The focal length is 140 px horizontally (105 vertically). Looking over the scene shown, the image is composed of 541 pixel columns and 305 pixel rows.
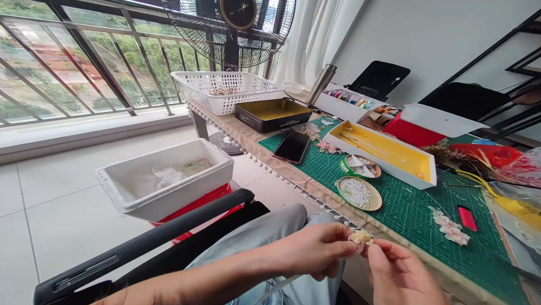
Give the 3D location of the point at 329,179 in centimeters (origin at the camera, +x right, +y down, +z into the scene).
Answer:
(14.6, 8.9, 35.1)

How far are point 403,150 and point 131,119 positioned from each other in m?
1.981

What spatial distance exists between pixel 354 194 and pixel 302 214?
0.250 meters

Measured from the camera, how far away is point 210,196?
1.765ft

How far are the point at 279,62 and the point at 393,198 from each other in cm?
214.1

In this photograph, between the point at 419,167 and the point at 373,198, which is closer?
the point at 373,198

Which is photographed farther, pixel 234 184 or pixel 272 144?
pixel 234 184

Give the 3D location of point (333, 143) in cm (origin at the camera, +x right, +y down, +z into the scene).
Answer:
(20.6, -4.0, 46.7)

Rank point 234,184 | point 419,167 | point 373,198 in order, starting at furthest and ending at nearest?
point 234,184, point 419,167, point 373,198

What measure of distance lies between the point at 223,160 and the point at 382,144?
1.929ft

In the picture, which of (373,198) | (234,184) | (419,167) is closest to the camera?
(373,198)

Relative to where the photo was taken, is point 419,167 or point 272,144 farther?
point 419,167

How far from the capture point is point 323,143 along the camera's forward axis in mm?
442

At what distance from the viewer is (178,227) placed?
12.07 inches

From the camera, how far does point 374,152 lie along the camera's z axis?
487mm

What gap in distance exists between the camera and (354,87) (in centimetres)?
184.7

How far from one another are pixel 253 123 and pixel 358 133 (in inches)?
16.76

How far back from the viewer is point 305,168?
36.4cm

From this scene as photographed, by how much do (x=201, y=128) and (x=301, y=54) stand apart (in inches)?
68.29

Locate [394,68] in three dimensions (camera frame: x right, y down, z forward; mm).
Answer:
(1327, -1190, 1526)

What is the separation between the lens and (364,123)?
2.276ft

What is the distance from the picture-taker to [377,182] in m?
0.378

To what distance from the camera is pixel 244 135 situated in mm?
431
